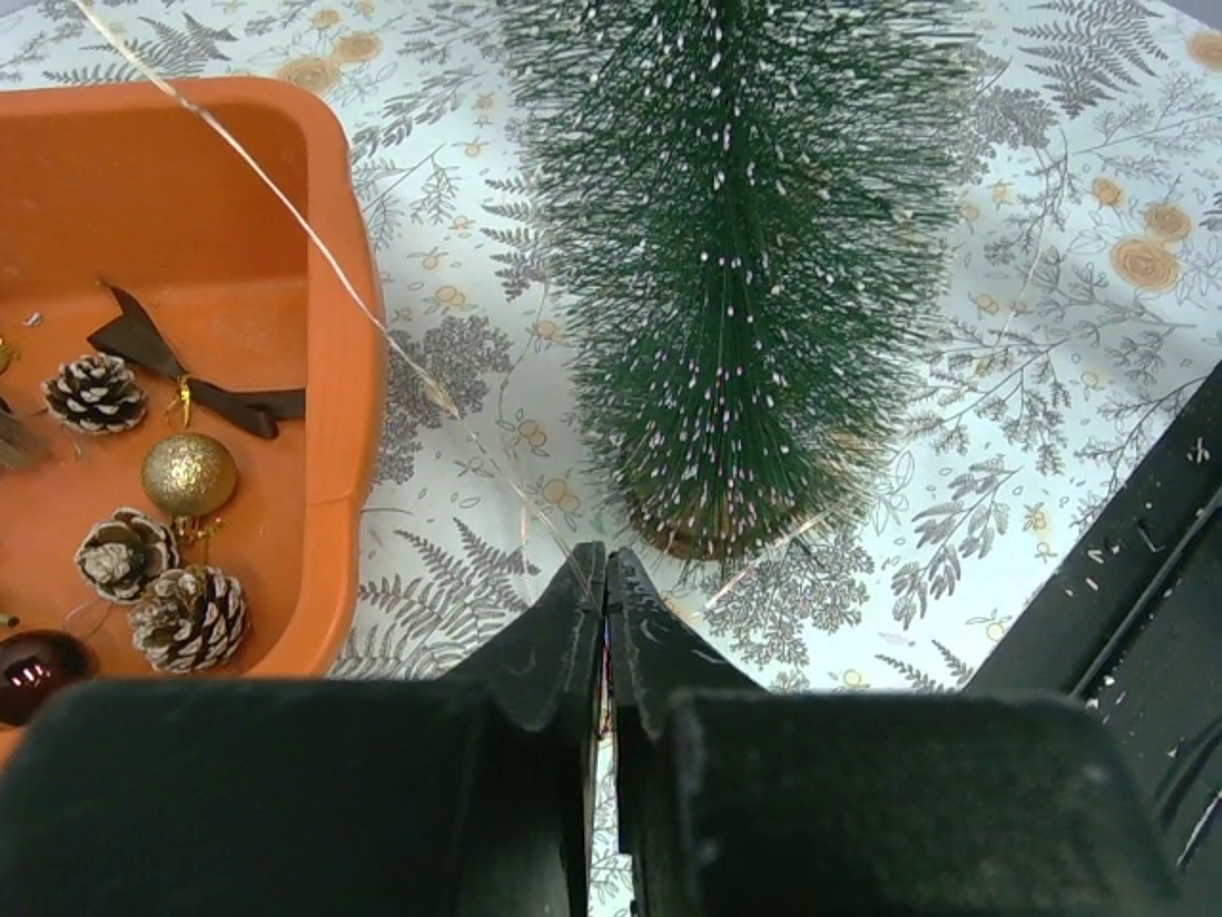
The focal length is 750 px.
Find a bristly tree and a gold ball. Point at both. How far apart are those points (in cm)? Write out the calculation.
Bristly tree: at (739, 161), depth ≈ 18.0 cm
Gold ball: at (188, 476), depth ≈ 32.0 cm
Difference in the image plane ≈ 22.9 cm
Depth difference = 32.0 - 18.0 = 14.0 cm
Straight-line distance = √(difference in the image plane² + depth difference²) = √(22.9² + 14.0²) = 26.8 cm
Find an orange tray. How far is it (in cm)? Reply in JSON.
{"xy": [125, 191], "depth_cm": 34.8}
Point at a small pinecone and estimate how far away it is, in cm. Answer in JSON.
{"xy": [188, 621], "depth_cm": 28.6}
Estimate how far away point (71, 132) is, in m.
0.32
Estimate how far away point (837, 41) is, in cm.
16.7
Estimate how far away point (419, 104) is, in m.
0.47
